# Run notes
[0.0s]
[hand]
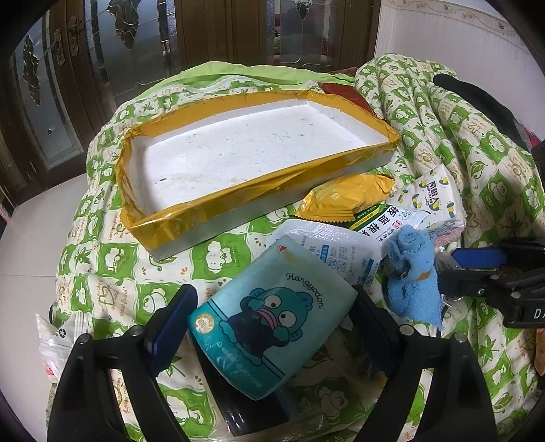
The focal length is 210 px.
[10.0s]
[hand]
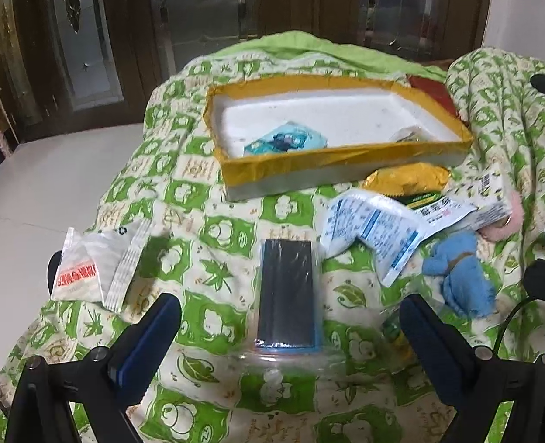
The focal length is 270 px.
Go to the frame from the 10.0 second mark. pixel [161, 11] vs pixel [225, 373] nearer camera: pixel [225, 373]
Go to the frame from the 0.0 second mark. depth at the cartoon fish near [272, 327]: 8.6 centimetres
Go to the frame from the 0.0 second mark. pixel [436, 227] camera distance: 12.3 centimetres
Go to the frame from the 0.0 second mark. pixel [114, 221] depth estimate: 16.4 centimetres
